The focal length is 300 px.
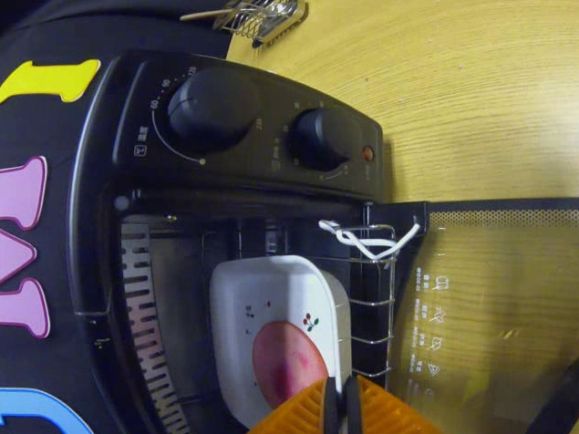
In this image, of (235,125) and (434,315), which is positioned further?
(434,315)

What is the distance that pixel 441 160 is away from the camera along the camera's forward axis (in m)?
0.186

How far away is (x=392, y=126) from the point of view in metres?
0.219

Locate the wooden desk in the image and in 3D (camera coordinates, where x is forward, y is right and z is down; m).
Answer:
(529, 85), at (0.133, 0.149, -0.113)

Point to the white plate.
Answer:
[270, 285]

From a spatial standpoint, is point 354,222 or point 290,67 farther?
point 290,67

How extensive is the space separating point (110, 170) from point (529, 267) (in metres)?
0.212

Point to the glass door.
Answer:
[511,313]

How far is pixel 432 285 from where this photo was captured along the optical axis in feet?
0.585

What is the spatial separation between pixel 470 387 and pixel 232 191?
0.206 meters

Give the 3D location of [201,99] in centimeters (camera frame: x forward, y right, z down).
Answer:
(10.5, -3.6, -5.3)

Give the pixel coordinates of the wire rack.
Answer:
(375,304)

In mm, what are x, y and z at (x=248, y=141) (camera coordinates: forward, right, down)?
(128, -19, -38)

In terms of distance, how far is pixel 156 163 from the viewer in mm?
103

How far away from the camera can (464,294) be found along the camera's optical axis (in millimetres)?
160

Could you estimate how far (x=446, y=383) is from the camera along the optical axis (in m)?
0.158

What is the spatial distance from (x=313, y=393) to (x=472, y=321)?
11.5 cm

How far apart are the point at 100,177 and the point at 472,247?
0.198 meters

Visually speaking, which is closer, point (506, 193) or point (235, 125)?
point (235, 125)

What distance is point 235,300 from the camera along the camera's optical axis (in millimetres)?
223

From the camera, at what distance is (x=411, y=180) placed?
20.5 cm
